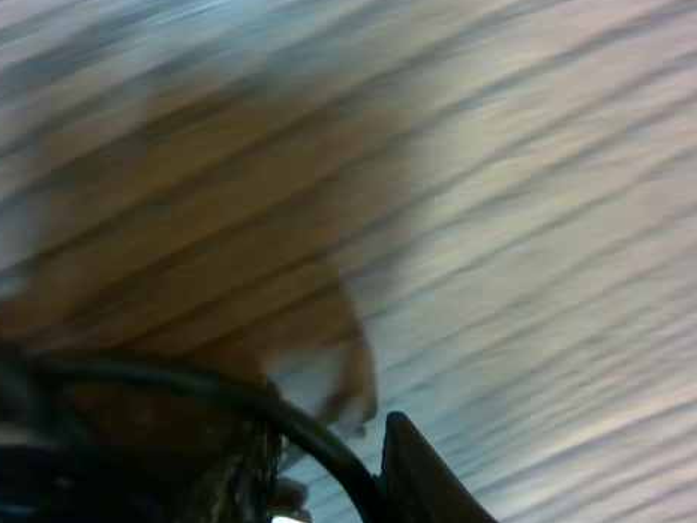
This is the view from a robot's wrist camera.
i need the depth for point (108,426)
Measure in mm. 88 millimetres from the camera.
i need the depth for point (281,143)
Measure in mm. 84 millimetres from the camera.
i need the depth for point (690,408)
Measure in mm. 122 millimetres from the camera.
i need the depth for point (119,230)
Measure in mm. 82 millimetres from the camera.
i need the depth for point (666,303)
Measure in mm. 112 millimetres from the camera.
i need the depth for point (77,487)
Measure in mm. 87 millimetres from the camera.
